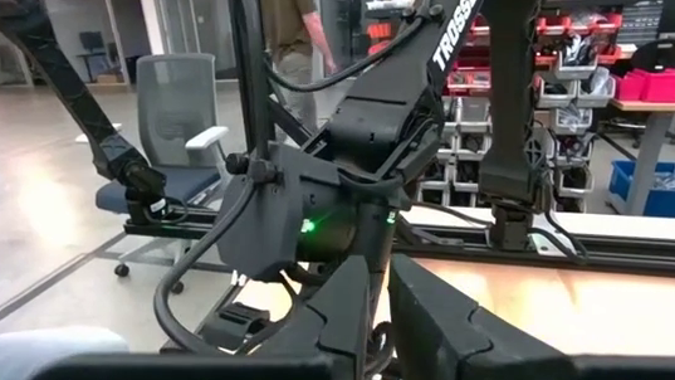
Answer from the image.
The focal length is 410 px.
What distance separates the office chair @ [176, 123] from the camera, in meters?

I'd estimate 2.12 m.

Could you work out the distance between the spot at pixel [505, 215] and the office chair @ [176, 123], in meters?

They're about 1.93 m apart.

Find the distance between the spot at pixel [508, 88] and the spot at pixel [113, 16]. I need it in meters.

Best guess: 5.50 m.

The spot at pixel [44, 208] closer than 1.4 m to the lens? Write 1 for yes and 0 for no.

0

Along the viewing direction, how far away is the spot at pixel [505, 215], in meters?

Its depth is about 0.55 m.

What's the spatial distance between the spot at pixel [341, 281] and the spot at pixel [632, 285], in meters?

approx 0.58 m

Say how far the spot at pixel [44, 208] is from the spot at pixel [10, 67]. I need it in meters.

3.38 m or so.

